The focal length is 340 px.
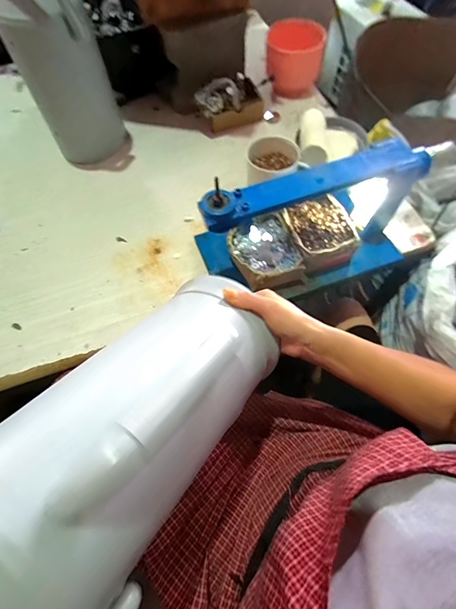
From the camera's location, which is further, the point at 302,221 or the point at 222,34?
the point at 222,34

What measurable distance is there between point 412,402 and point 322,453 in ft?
0.529

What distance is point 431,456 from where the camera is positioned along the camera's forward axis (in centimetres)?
30.0

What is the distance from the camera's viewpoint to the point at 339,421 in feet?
1.978

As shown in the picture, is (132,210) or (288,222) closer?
(288,222)

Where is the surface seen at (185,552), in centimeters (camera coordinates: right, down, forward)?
(-5.7, 33.4, 45.4)

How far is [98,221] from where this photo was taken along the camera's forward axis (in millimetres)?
731

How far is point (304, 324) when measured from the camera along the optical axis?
405 millimetres

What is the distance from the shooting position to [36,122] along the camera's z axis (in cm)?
87.7

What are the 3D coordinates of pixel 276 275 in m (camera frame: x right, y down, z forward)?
(0.084, -0.051, 0.582)

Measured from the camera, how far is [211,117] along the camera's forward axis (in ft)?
2.645

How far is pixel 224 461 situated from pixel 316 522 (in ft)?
0.767

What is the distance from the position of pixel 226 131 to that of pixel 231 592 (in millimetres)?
907

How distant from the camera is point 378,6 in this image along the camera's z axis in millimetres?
1606

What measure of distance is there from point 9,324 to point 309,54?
2.998 ft

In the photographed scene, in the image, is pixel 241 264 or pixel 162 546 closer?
pixel 162 546

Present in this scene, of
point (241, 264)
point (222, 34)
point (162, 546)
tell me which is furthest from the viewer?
point (222, 34)

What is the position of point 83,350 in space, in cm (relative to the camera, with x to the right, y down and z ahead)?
(-25.6, 8.1, 59.5)

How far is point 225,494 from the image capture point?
504 millimetres

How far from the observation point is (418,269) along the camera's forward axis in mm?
734

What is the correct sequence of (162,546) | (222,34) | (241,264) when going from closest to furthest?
1. (162,546)
2. (241,264)
3. (222,34)

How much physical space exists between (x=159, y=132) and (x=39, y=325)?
56.4cm

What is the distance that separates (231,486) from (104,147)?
30.76 inches
